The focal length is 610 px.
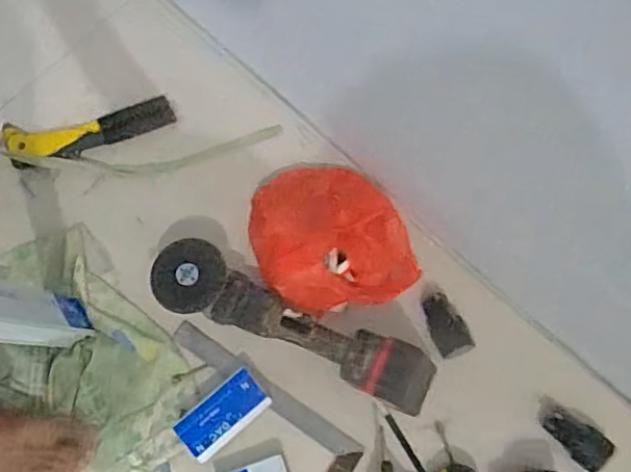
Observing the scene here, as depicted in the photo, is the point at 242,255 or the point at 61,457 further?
the point at 242,255

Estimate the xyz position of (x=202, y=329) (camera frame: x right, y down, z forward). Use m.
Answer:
(-0.159, 0.131, 0.866)

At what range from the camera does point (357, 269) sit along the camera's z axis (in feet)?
2.77

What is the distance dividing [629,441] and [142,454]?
64.4 cm

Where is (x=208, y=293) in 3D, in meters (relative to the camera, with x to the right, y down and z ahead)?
(-0.140, 0.076, 0.805)

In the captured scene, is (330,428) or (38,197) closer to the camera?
(330,428)

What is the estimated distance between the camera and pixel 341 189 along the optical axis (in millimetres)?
880

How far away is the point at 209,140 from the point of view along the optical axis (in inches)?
37.54

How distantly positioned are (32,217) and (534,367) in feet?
2.48

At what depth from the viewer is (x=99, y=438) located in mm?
822

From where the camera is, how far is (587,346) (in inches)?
32.85

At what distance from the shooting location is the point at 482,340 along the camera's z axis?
34.05 inches

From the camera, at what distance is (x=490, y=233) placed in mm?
851

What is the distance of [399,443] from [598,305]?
324mm

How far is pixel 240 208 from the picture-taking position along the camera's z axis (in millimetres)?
922

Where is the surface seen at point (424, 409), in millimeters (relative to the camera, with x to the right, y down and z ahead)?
(148, 236, 838)

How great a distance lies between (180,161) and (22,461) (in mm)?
463

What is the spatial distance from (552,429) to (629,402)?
0.375 feet

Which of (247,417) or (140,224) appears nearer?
(247,417)

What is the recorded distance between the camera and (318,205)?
871mm

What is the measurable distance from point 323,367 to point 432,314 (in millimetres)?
167
